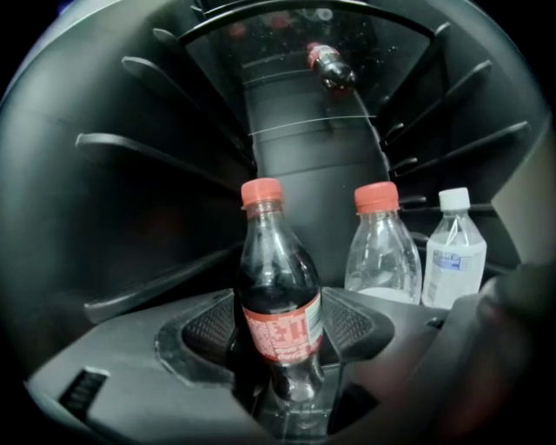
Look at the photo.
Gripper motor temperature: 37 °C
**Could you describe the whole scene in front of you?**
I see several plastic bottles in a dark space with black ribbed sides. A bottle of dark liquid with a red label stands in front, with a red-capped clear bottle and a smaller white-capped bottle to its right. Another bottle with dark contents appears farther back, near the top of the view.

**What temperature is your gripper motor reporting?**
37 °C

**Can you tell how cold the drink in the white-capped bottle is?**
No, I can't tell its temperature from a photo.

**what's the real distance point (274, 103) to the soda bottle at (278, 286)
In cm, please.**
37.7 centimetres

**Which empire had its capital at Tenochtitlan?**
The Aztec Empire

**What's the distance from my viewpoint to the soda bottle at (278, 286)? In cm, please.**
9.1 centimetres

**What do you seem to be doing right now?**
I seem to be handling bottles, perhaps picking one up or putting it in place.

